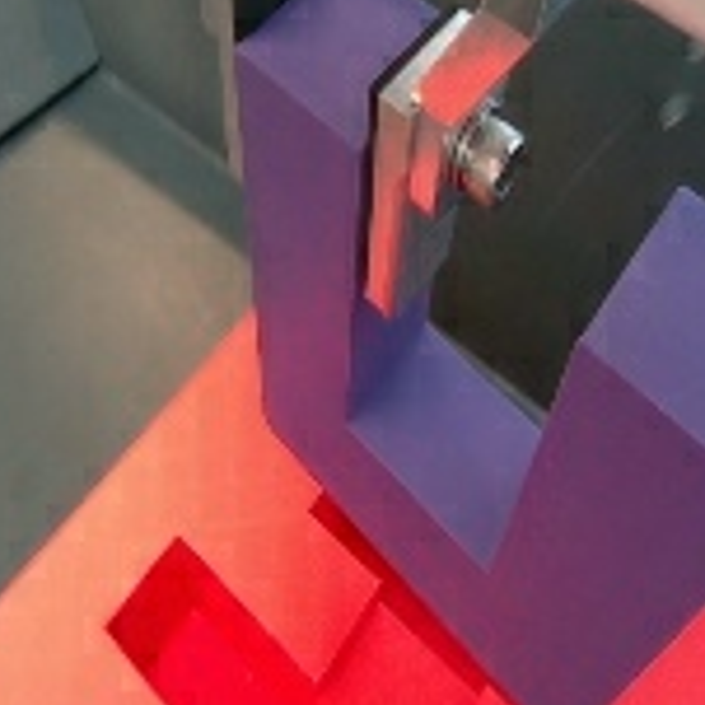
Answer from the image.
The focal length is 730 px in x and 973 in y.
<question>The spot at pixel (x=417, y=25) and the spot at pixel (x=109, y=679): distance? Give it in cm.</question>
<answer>17.4 centimeters</answer>
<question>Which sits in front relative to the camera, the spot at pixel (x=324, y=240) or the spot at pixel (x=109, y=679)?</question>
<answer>The spot at pixel (x=324, y=240)</answer>
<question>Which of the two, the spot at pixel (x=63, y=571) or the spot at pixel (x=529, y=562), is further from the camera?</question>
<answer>The spot at pixel (x=63, y=571)</answer>
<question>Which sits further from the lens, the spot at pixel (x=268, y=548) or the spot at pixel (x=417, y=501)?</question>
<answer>The spot at pixel (x=268, y=548)</answer>
